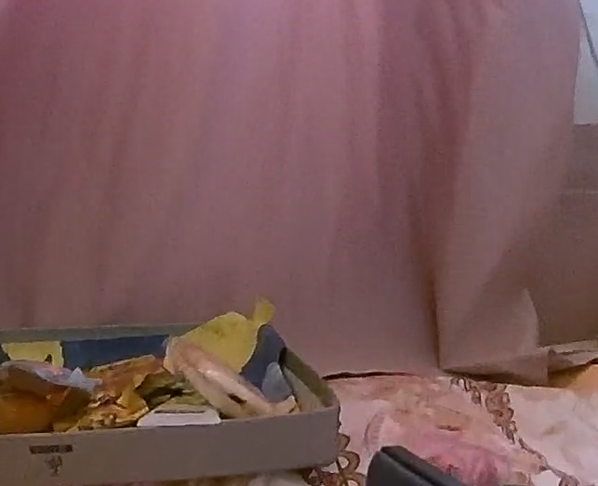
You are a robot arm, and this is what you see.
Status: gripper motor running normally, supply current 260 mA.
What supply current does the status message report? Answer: The reported supply current is 260 mA.
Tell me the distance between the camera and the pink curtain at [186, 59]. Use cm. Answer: 62.5 cm from the camera.
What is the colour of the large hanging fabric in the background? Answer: The large hanging fabric is pink.
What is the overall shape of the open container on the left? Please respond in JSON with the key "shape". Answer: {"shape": "rectangular"}
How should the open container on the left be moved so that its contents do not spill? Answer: Keep it level and upright.
